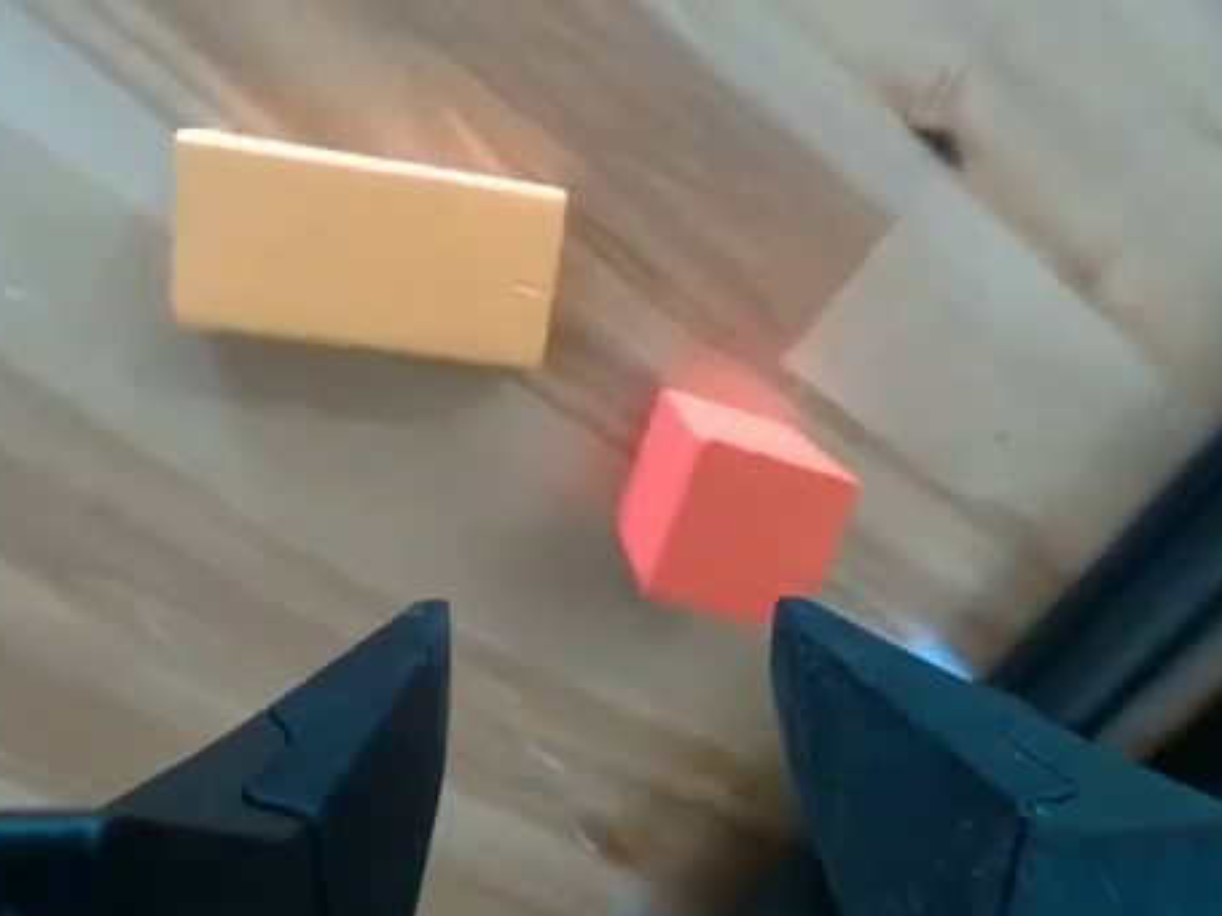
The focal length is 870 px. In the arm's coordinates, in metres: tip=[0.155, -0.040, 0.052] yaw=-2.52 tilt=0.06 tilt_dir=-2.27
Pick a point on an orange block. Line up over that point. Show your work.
Orange block: pixel (366, 248)
Spot straight below the gripper: (573, 462)
Offset right in the image: about -0.036 m
Offset up in the image: about 0.043 m
Image right, in the arm's axes = (cos(yaw), sin(yaw)) = (cos(-2.52), sin(-2.52)) = (-0.813, -0.582)
Image up, in the arm's axes = (-sin(yaw), cos(yaw)) = (0.582, -0.813)
Move = offset right * image right + offset up * image up = -0.036 * (-0.813, -0.582) + 0.043 * (0.582, -0.813) = (0.054, -0.014) m
Target = tip + move = (0.155, -0.040) + (0.054, -0.014) = (0.209, -0.054) m
Length of the move = sqrt(0.054^2 + (-0.014)^2) = 0.056 m
Lined up before the move (within 0.02 m)? 0.056 >= 0.02, so no
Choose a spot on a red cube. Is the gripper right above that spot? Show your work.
Red cube: pixel (739, 503)
Spot straight below the gripper: (573, 462)
Offset right in the image: about 0.025 m
Offset up in the image: about 0.003 m
Image right, in the arm's axes = (cos(yaw), sin(yaw)) = (cos(-2.52), sin(-2.52)) = (-0.813, -0.582)
Image up, in the arm's axes = (-sin(yaw), cos(yaw)) = (0.582, -0.813)
Move = offset right * image right + offset up * image up = 0.025 * (-0.813, -0.582) + 0.003 * (0.582, -0.813) = (-0.019, -0.017) m
Target = tip + move = (0.155, -0.040) + (-0.019, -0.017) = (0.136, -0.057) m
Length of the move = sqrt((-0.019)^2 + (-0.017)^2) = 0.025 m
Lined up (within 0.02 m)? 0.025 >= 0.02, so no
